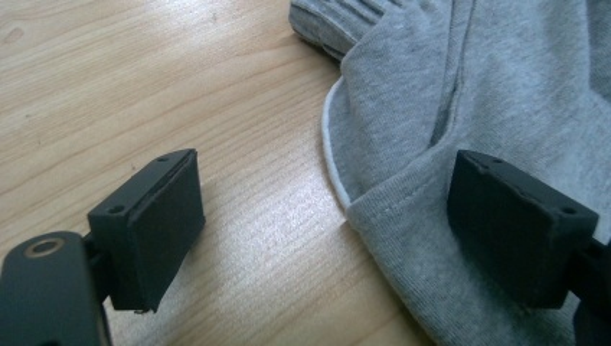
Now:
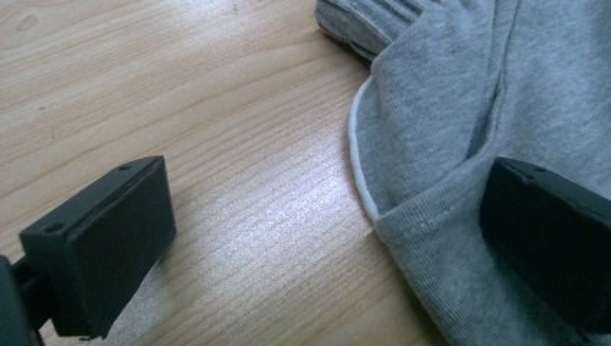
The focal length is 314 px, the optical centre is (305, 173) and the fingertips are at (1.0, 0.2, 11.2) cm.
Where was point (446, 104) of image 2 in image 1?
[407, 98]
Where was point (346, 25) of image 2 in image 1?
[317, 28]
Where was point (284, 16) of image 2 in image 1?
[261, 23]
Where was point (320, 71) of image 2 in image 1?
[295, 73]
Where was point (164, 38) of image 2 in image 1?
[147, 46]
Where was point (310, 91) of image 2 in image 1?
[286, 92]
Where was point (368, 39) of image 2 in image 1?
[337, 41]
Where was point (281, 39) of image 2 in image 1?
[258, 45]
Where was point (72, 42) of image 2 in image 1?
[57, 53]
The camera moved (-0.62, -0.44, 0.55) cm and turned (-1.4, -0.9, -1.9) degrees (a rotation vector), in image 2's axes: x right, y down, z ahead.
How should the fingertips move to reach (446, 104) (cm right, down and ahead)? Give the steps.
Same point in image 1: (407, 98)
Lens distortion: small
Corrected for the turn = (407, 98) rotated by (1.4, 0.9, 1.9) degrees = (416, 93)
Parallax in x = 416 − 446 = -30 px
Pixels from centre = 416 − 305 = 111 px
Depth = (focal length × move right − pixels from centre × move ahead) ÷ parallax = (314 × (-0.62) − 111 × 0.55) ÷ (-30) = (-194.68 − 61.05) ÷ (-30) = -255.73 ÷ (-30) = 8.5 cm
Right of the camera = (x − centre x) × depth ÷ focal length = (446 − 305) × 8.5 ÷ 314 = 3.8 cm
Down from the camera = (y − centre y) × depth ÷ focal length = (104 − 173) × 8.5 ÷ 314 = -1.9 cm
Offset = (right, down, depth) − fingertips = (3.8, -1.9, 8.5) − (1.0, 0.2, 11.2) = (2.8, -2.1, -2.7) cm
Between the fingers? no
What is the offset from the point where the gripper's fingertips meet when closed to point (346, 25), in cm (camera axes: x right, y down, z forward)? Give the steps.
Same point in image 1: (317, 28)
Lens distortion: small
Corrected for the turn = (317, 28) rotated by (1.4, 0.9, 1.9) degrees = (327, 19)
Parallax in x = 327 − 346 = -19 px
Pixels from centre = 327 − 305 = 22 px
Depth = (focal length × move right − pixels from centre × move ahead) ÷ parallax = (314 × (-0.62) − 22 × 0.55) ÷ (-19) = (-194.68 − 12.1) ÷ (-19) = -206.78 ÷ (-19) = 10.9 cm
Right of the camera = (x − centre x) × depth ÷ focal length = (346 − 305) × 10.9 ÷ 314 = 1.4 cm
Down from the camera = (y − centre y) × depth ÷ focal length = (25 − 173) × 10.9 ÷ 314 = -5.1 cm
Offset = (right, down, depth) − fingertips = (1.4, -5.1, 10.9) − (1.0, 0.2, 11.2) = (0.4, -5.3, -0.3) cm
Between the fingers? no
